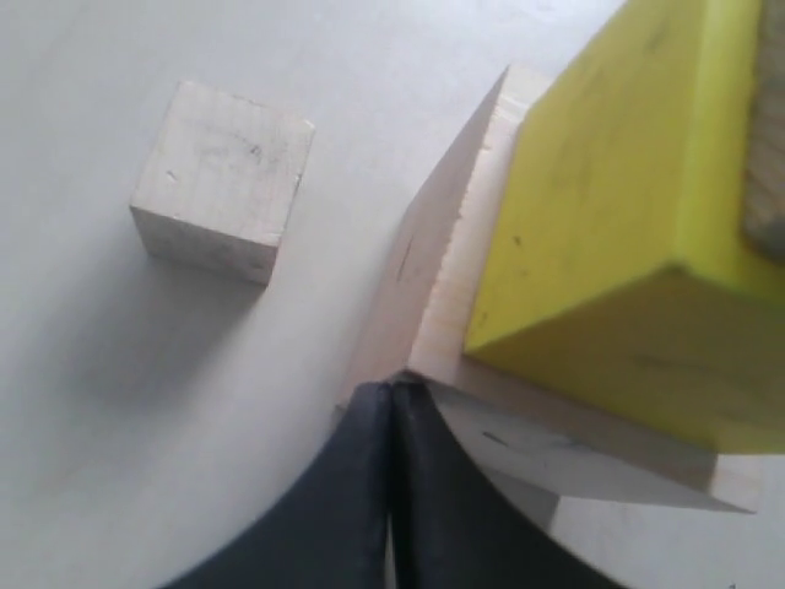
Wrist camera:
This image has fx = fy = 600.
### Suppose wrapping paper unrolled sideways across the frame reached the yellow cube located at (628, 300) first and the smallest cube located at (214, 196) second. Which edge, left or right, did it start at?
right

### Moving the smallest cube located at (214, 196) away from the photo's centre by pushing: which side is the pusher on, left or right?
right

### Starting at the camera, which would the arm touch after the shorter straight move, the smallest cube located at (214, 196) or the yellow cube located at (628, 300)?
the yellow cube

### If I add a logo on one half, which half makes it overlap the yellow cube located at (628, 300), right or left?
right

